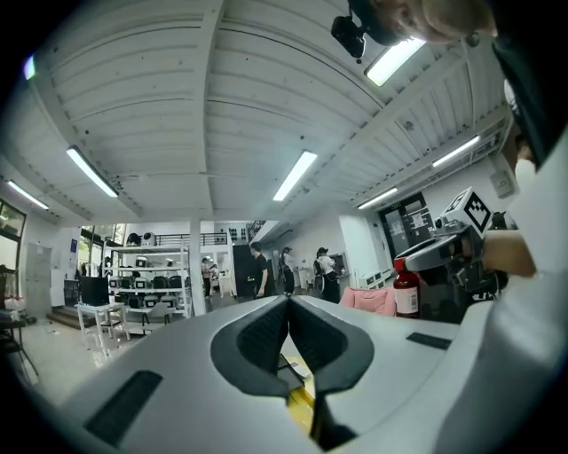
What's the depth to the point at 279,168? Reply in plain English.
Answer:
The distance between the lens and the point at 279,168 is 228.4 cm.
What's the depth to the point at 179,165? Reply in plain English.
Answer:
The distance between the lens and the point at 179,165 is 168.4 cm.
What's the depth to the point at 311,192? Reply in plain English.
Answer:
The distance between the lens and the point at 311,192 is 333.8 cm.
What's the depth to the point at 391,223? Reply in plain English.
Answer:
The distance between the lens and the point at 391,223 is 443.6 cm.
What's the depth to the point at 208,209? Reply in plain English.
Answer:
The distance between the lens and the point at 208,209 is 287.3 cm.
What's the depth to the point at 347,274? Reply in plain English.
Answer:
The distance between the lens and the point at 347,274 is 348.1 cm.
